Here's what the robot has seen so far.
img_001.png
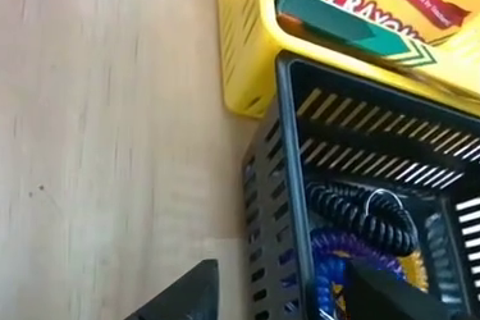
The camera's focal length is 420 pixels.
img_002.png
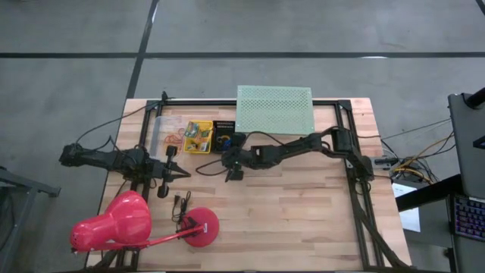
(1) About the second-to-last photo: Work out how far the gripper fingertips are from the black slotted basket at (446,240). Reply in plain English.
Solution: Around 150 mm, I'd say.
